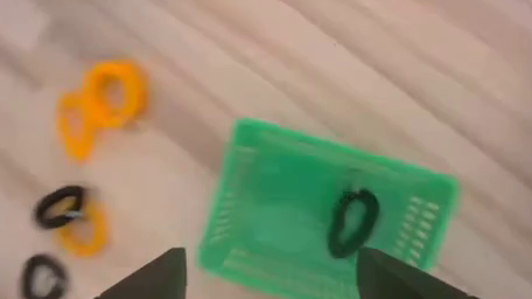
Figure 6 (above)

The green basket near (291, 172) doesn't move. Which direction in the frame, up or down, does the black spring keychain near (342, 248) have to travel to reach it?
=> up
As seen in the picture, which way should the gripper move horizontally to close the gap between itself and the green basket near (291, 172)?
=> right
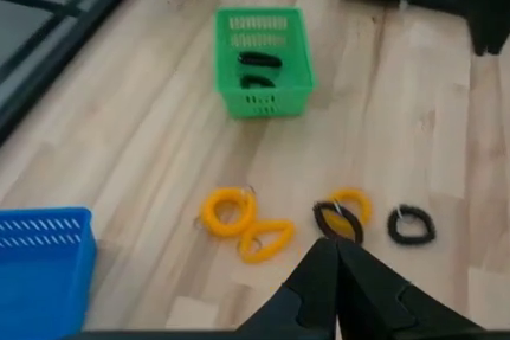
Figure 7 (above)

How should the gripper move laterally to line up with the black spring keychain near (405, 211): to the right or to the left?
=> right
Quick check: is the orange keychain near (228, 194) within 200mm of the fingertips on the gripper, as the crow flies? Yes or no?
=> No
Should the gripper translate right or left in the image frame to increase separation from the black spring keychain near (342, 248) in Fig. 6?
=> left
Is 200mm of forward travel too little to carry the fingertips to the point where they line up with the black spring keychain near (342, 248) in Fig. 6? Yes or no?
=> No
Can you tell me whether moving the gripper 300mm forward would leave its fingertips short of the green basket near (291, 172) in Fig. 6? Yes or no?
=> No
